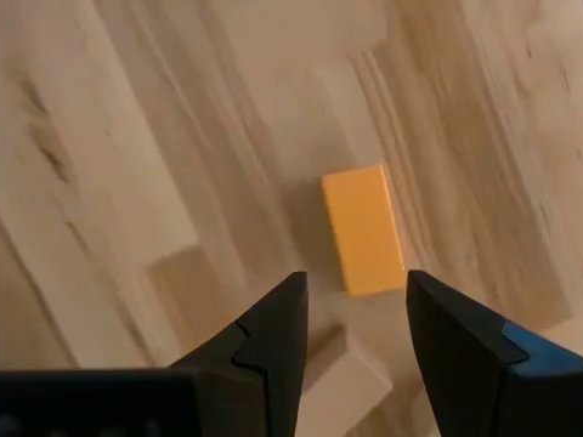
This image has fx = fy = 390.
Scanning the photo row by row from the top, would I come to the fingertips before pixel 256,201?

no

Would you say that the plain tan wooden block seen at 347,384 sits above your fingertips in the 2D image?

no

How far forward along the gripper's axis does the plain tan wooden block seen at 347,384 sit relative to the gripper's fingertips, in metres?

approximately 0.048 m

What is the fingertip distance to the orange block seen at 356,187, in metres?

approximately 0.086 m

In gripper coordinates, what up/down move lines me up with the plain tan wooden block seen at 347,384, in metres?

0.080 m down

